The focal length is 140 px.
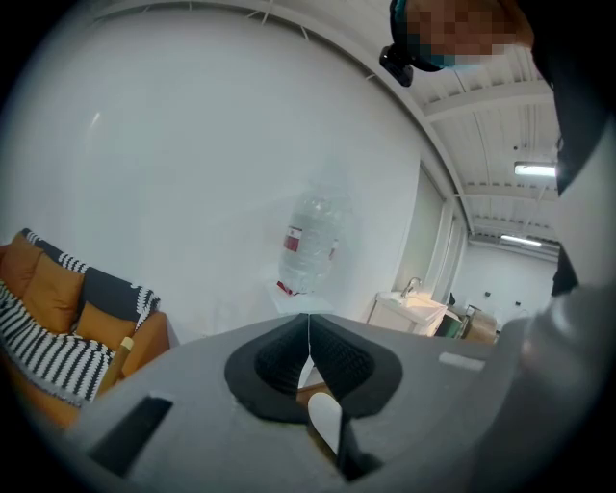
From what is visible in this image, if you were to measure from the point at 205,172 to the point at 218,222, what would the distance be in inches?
10.09

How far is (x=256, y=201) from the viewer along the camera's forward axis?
705 millimetres

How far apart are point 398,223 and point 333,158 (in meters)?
0.88

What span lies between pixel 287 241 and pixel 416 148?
184.1 centimetres

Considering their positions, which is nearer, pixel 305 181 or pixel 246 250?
pixel 246 250

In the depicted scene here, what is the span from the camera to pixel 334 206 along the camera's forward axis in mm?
624

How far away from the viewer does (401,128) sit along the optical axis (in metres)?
1.12

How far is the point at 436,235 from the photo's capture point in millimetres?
2181

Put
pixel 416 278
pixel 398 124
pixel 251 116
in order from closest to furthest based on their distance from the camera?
pixel 251 116, pixel 398 124, pixel 416 278

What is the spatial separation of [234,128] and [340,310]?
4.513 ft

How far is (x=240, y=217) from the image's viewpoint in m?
0.68

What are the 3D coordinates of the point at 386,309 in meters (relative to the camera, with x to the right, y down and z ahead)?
(0.693, 0.587, 1.142)

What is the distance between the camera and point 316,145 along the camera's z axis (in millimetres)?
785

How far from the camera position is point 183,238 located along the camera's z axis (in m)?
0.58

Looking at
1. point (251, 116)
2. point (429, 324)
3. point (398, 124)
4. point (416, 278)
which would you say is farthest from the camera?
point (416, 278)

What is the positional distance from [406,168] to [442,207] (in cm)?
192.6

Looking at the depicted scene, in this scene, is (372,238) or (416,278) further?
(416,278)

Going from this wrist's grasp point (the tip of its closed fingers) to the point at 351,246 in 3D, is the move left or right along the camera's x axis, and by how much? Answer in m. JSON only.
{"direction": "right", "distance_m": 0.299}

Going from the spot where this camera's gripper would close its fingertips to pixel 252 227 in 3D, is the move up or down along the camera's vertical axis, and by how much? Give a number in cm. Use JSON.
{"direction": "up", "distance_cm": 13.7}

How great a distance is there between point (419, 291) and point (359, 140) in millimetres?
2580

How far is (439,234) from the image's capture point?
7.312ft

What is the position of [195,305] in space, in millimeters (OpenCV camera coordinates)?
(-619, 340, 644)

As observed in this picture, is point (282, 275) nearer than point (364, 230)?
Yes

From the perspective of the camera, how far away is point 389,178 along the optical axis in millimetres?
1100

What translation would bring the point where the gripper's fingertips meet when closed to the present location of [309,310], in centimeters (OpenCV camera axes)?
(-0.5, 23.2, 47.8)

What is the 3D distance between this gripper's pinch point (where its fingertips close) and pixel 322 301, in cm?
64.1

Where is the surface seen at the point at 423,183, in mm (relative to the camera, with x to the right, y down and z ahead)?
(1639, -869, 1680)
